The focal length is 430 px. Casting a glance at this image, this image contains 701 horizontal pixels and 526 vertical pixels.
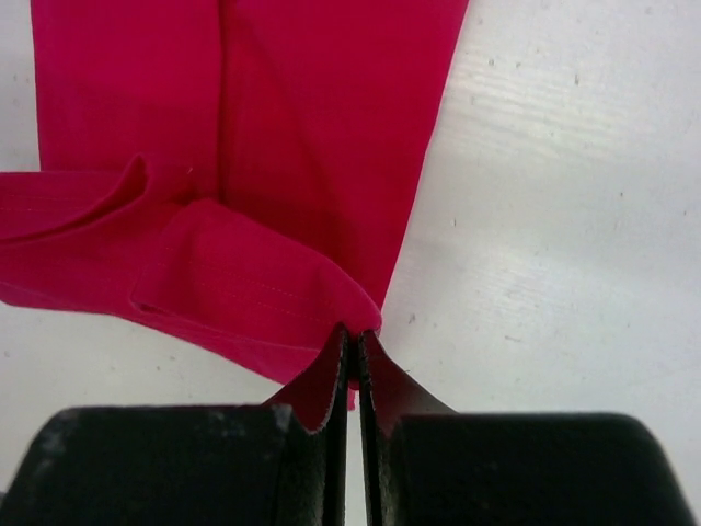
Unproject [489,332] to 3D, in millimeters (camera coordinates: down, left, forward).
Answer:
(38, -80, 264)

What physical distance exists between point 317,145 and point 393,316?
112 mm

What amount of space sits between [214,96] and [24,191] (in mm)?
101

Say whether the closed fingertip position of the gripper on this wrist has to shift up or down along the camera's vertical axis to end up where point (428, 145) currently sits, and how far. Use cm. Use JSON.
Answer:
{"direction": "up", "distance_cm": 8.5}

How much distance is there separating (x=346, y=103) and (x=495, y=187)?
0.092 m

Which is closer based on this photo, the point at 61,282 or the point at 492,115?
the point at 61,282

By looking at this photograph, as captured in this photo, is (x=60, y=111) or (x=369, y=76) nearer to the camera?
(x=369, y=76)

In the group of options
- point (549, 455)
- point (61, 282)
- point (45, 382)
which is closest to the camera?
point (549, 455)

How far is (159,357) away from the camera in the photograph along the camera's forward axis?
302mm

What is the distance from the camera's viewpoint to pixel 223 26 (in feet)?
0.723

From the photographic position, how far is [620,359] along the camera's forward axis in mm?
260

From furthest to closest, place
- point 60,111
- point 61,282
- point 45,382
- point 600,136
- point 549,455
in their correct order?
point 45,382
point 60,111
point 600,136
point 61,282
point 549,455

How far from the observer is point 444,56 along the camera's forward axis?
0.706ft

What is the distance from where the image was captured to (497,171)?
9.17 inches

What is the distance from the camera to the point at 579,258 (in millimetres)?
242

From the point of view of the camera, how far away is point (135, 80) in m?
0.233

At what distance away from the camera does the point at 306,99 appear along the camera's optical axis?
0.752 ft

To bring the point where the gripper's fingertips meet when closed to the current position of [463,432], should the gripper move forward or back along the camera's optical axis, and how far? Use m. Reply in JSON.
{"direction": "back", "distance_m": 0.117}

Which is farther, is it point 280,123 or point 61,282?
point 280,123

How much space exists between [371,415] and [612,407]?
0.260 metres

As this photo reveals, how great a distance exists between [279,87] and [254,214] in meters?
0.072

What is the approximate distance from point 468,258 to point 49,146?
0.830ft

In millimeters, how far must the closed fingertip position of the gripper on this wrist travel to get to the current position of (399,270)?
113

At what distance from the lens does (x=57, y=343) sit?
0.310 metres

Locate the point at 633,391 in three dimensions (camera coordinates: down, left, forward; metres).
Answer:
(0.076, -0.171, 0.265)

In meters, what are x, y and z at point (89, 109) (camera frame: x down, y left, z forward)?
(-0.091, 0.153, 0.241)

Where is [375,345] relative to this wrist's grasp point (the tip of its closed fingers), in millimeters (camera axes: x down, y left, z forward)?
(3, -6, -28)
